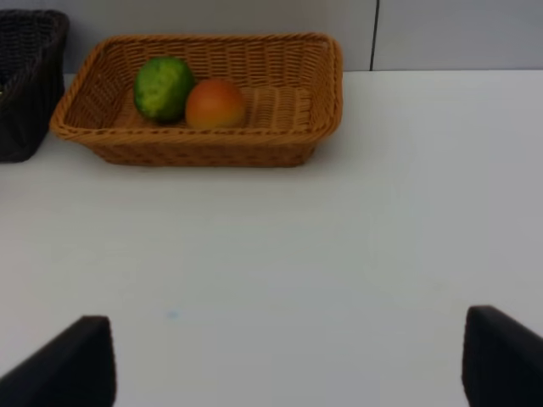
Q: Quick question, how long is the tan basket at (314, 110)?
[A] 11 inches [B] 21 inches
A: A
